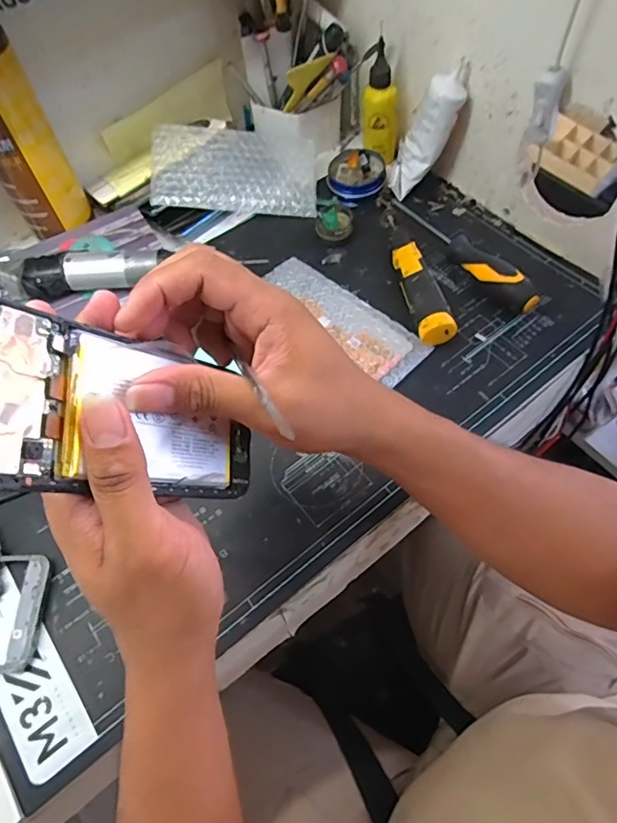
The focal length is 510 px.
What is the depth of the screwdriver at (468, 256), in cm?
49.1
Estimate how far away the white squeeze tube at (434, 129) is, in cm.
50.6
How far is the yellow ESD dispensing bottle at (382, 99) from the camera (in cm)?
53.5
